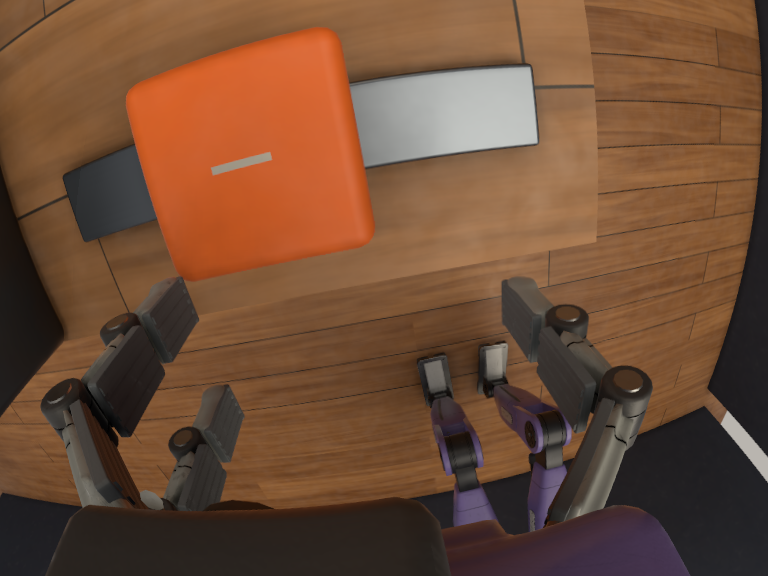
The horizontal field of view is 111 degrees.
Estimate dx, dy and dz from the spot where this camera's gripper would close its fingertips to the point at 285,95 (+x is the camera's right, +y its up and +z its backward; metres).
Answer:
(-0.023, 0.087, 0.026)

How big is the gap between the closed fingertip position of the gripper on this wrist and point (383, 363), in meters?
1.12

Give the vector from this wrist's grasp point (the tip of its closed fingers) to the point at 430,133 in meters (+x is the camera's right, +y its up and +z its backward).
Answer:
(0.037, 0.103, -0.052)

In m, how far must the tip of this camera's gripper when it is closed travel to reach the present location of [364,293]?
0.99

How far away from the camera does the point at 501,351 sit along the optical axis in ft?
4.07

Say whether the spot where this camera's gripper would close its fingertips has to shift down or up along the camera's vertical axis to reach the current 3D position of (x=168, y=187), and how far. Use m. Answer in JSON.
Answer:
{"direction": "up", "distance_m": 0.058}

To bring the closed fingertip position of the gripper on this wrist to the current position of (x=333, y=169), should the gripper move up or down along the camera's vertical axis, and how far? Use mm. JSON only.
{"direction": "up", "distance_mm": 62}

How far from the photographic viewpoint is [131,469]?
145.3cm

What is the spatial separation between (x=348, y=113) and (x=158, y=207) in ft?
0.28

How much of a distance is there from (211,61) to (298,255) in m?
0.08

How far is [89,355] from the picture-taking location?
1163mm

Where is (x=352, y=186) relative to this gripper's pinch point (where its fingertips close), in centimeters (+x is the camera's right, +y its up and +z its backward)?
(0.0, 5.6, 0.8)

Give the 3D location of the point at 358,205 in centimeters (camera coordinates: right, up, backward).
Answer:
(-1.0, 3.1, -14.8)

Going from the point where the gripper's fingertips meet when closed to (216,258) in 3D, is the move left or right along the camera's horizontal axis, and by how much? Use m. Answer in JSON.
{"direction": "left", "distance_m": 0.057}

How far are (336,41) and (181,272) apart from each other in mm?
111

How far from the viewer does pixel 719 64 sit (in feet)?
2.80

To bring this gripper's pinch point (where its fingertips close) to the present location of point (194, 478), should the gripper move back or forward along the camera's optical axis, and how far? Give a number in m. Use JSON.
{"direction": "back", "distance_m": 0.036}

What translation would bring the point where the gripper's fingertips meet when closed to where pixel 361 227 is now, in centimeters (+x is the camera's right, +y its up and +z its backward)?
(0.3, 4.2, 0.1)

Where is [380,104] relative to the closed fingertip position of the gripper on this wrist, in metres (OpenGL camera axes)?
(0.010, 0.116, -0.043)

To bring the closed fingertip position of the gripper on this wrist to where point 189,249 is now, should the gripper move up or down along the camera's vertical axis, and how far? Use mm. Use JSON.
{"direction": "up", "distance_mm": 34}
